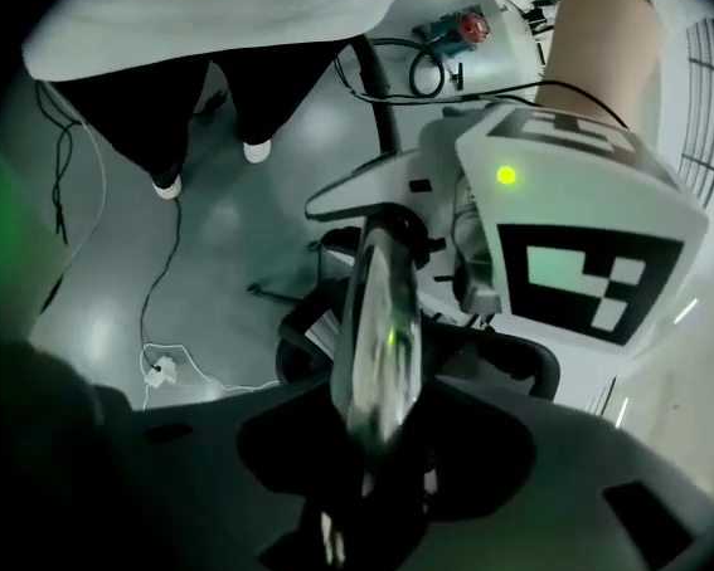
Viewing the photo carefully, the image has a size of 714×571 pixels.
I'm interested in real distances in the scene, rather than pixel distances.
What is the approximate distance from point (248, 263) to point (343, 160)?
740 millimetres

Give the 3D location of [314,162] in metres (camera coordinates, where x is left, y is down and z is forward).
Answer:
(0.233, -0.627, 0.877)

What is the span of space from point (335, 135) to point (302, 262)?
72.1 centimetres

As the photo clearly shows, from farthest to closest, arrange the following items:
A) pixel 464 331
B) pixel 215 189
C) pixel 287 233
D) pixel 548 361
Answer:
pixel 287 233
pixel 215 189
pixel 464 331
pixel 548 361

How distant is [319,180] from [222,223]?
0.520m

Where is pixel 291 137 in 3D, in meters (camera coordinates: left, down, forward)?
(0.334, -0.707, 0.769)

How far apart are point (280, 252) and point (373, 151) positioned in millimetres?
804

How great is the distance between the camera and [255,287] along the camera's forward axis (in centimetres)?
95.5

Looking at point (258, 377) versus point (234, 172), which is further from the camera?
point (258, 377)

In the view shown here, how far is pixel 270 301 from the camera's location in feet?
3.391

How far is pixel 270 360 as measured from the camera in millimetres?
1162

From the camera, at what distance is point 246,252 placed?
87.0cm

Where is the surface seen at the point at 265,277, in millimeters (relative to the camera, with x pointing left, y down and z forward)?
(485, -42, 969)

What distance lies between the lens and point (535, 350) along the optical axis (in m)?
0.246

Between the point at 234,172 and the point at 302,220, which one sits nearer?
the point at 234,172

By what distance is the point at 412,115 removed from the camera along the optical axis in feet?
3.289

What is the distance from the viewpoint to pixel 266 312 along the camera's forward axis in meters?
1.043

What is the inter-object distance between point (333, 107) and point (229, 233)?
828mm

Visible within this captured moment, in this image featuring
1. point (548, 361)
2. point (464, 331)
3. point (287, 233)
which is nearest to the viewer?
point (548, 361)

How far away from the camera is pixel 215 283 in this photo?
0.837 m

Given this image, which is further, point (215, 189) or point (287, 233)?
point (287, 233)

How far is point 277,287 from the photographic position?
1.027 metres

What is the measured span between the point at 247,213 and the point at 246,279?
327 mm
